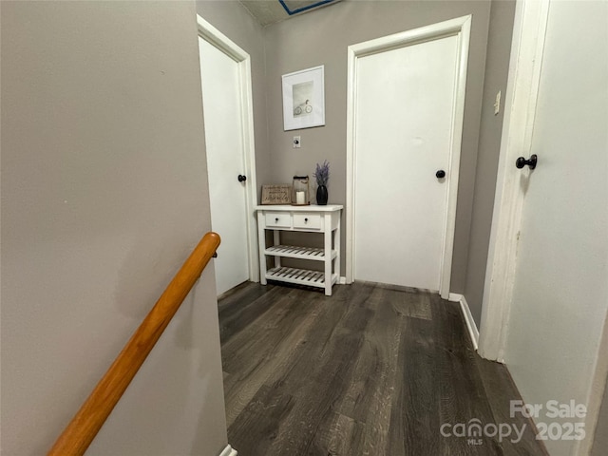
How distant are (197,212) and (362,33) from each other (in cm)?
203

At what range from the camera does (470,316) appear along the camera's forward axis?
1500 millimetres

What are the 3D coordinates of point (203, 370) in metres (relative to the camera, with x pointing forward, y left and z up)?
(0.68, 0.29, -0.41)

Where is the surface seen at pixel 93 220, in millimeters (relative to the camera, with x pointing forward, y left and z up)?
(426, 374, 13)

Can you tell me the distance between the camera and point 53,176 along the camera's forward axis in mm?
375

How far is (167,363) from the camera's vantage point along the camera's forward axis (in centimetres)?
58

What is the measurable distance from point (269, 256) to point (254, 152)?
3.28ft

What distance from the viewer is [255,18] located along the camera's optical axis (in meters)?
2.06

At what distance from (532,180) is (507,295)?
53 cm

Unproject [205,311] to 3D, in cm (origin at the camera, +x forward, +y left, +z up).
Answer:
(68, 28, -24)

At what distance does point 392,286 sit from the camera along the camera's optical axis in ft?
6.85

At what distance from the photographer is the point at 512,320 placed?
1104 millimetres

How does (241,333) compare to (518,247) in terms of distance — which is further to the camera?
(241,333)

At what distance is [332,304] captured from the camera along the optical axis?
1.84 metres

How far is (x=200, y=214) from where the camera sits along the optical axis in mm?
646

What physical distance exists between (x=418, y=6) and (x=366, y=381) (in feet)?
7.84

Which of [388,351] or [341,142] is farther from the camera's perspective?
[341,142]

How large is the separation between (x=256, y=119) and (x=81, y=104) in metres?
1.92

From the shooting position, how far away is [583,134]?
714 mm

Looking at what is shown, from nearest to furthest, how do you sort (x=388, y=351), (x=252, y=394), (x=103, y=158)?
1. (x=103, y=158)
2. (x=252, y=394)
3. (x=388, y=351)

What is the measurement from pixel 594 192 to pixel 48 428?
4.29ft

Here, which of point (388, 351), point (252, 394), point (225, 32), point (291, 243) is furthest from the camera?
point (291, 243)
